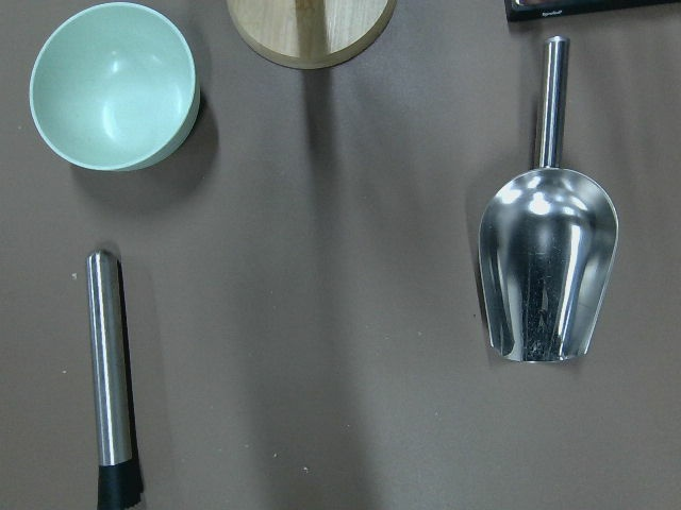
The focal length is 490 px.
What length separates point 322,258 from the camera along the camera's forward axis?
15.93 inches

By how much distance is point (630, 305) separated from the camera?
0.38m

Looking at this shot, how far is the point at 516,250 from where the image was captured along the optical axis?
14.18 inches

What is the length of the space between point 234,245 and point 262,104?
0.12m

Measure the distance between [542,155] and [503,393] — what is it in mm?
182

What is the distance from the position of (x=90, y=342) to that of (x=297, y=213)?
0.655 feet

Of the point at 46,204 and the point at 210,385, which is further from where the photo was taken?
the point at 46,204

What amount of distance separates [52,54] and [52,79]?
0.02 meters

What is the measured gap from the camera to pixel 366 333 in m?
0.40

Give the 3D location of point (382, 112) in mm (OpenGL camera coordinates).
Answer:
(34, 118, -410)

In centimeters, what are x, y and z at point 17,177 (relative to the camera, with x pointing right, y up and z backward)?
(-29.0, 6.8, -43.8)

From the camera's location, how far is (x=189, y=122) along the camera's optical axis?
15.25 inches

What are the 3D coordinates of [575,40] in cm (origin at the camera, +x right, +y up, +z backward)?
(19.0, 17.3, -39.9)

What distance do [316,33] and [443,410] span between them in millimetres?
324

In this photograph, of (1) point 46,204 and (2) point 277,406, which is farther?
(1) point 46,204

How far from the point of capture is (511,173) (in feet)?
1.30

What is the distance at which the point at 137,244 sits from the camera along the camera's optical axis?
0.42 meters

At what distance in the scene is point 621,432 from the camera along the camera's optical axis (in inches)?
14.57

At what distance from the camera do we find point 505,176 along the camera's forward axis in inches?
15.58

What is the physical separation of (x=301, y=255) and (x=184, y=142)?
0.468 ft
